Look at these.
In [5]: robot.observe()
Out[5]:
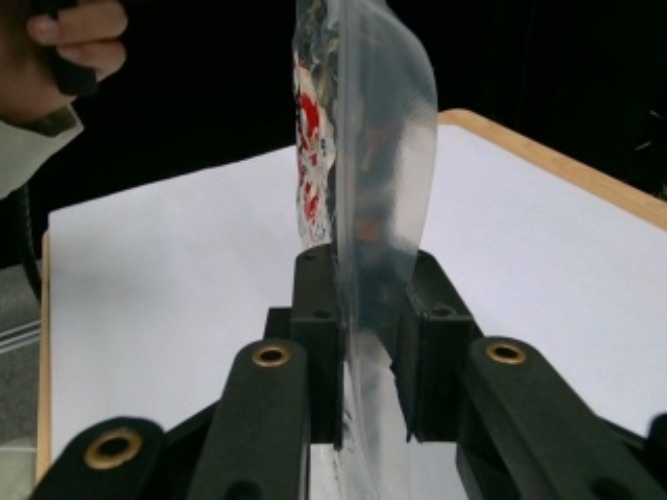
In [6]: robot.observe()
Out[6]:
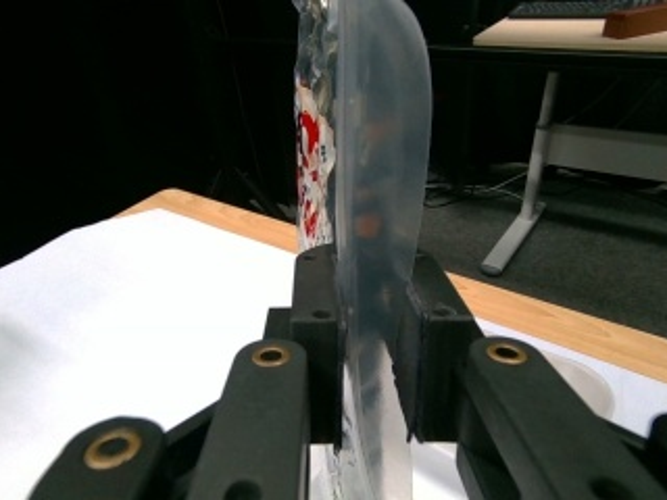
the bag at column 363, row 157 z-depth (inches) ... 2.9
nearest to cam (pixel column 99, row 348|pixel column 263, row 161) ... pixel column 99, row 348
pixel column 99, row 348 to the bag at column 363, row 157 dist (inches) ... 18.1
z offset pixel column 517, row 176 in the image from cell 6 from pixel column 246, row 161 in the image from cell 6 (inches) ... 10.0
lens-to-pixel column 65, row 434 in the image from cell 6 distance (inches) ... 14.6
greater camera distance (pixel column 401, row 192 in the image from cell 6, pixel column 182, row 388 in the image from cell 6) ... pixel column 182, row 388 in the image from cell 6
